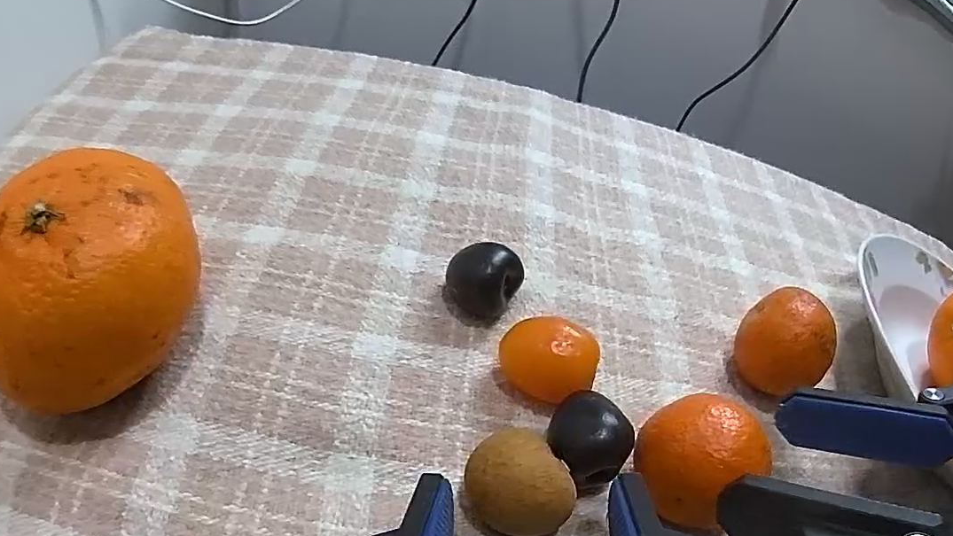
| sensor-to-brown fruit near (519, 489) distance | 11.9 cm |
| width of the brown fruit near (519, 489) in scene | 2.3 cm |
